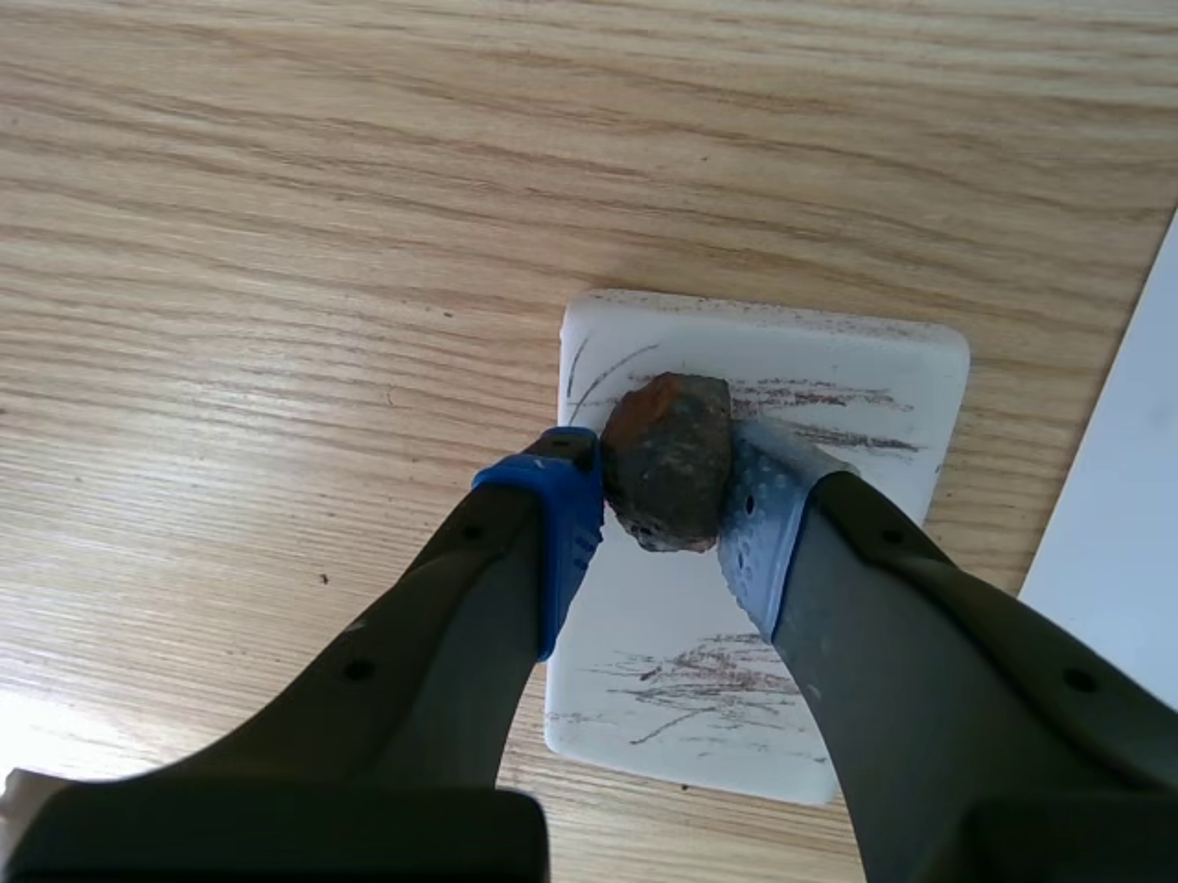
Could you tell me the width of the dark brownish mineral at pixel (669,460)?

2.3 centimetres

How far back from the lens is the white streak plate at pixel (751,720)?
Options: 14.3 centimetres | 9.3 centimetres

14.3 centimetres

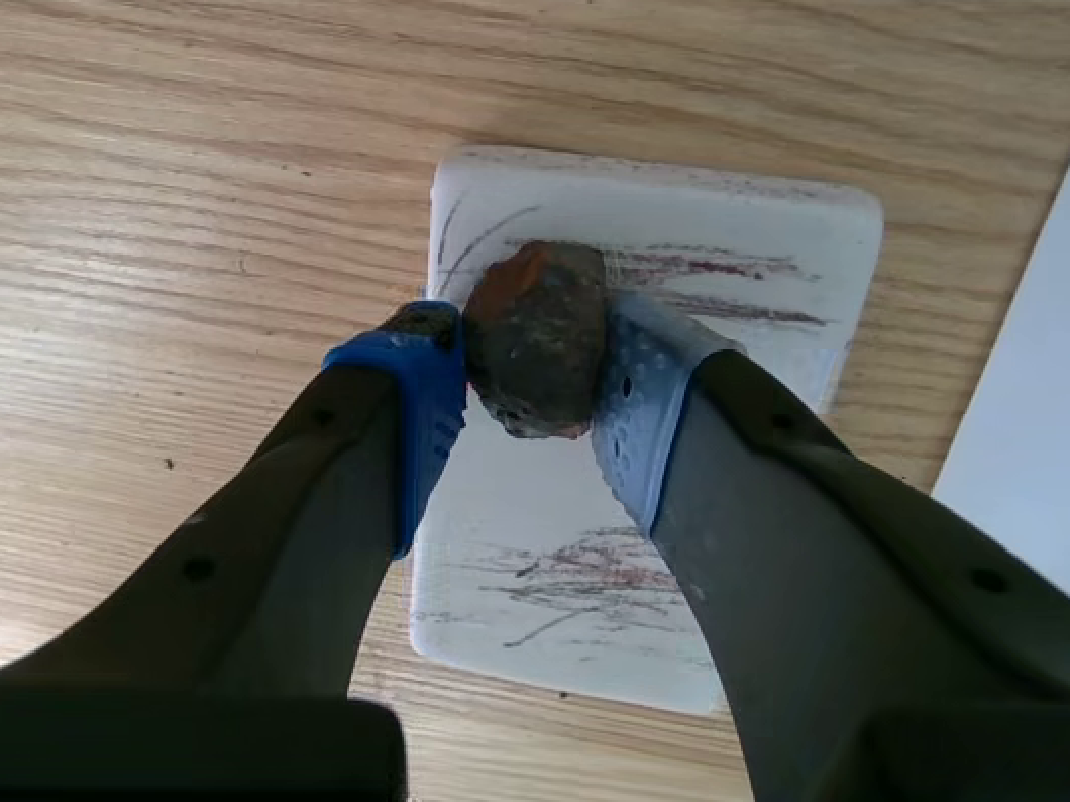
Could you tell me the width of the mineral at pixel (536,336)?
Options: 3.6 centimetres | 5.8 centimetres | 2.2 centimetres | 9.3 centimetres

2.2 centimetres

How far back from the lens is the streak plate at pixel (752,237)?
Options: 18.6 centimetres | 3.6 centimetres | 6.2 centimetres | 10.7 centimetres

10.7 centimetres

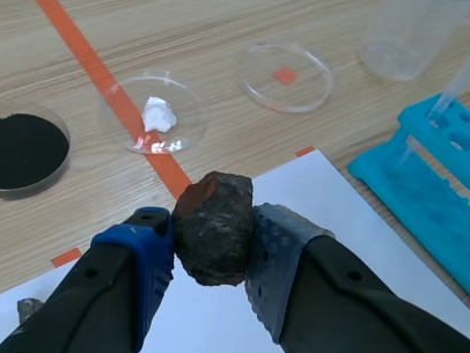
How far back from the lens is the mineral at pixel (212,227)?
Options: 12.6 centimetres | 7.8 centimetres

12.6 centimetres

